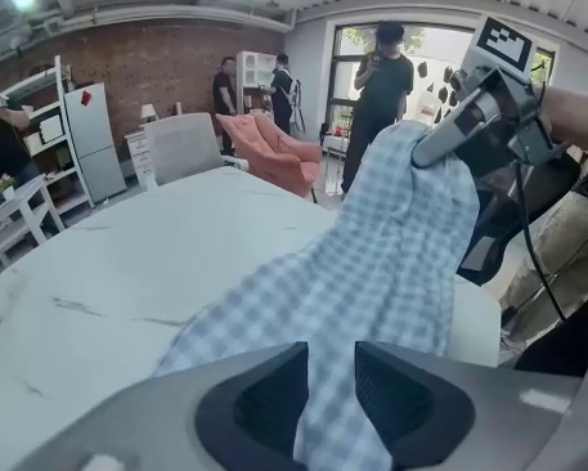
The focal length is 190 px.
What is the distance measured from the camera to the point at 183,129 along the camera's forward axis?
115.5cm

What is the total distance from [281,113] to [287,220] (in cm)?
315.5

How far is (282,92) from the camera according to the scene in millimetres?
2672

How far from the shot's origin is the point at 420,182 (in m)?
0.162

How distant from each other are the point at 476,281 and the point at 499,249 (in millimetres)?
167

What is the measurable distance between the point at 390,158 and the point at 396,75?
1.802 m

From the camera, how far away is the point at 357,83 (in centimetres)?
141.9

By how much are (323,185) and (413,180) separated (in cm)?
241.4

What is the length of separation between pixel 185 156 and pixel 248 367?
4.804 ft

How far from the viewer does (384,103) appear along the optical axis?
1.391 m

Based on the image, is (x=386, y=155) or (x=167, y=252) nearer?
(x=386, y=155)

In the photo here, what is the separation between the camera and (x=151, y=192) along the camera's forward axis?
1.444 ft

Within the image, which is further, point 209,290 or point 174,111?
point 174,111

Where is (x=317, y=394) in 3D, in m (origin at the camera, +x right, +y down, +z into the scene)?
(0.013, 0.118, 0.118)

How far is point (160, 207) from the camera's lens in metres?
0.373

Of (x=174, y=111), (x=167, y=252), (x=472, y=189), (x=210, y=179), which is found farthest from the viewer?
(x=174, y=111)

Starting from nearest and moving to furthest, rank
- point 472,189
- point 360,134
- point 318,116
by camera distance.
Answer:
point 472,189 < point 360,134 < point 318,116

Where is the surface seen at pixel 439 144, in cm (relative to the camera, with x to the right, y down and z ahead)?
(13.3, -8.9, 14.3)

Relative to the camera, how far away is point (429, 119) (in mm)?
1928

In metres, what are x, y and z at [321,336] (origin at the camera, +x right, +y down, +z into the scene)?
(0.021, 0.087, 0.153)

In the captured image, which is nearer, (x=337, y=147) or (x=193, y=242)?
(x=193, y=242)

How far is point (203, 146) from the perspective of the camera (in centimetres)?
126.1

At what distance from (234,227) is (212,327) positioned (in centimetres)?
18.1
